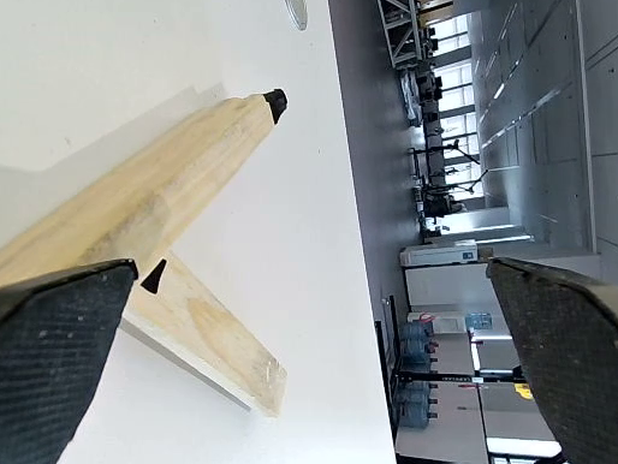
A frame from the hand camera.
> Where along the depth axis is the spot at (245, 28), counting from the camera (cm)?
Depth: 24.5 cm.
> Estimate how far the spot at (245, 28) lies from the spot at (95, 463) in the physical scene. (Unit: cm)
Best guess: 24.7 cm.
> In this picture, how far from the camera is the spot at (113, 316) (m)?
It's about 0.085 m away.
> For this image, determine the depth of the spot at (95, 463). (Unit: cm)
About 11.4 cm.
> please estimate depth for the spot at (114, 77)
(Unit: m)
Approximately 0.141 m.
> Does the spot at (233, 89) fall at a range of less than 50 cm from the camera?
yes
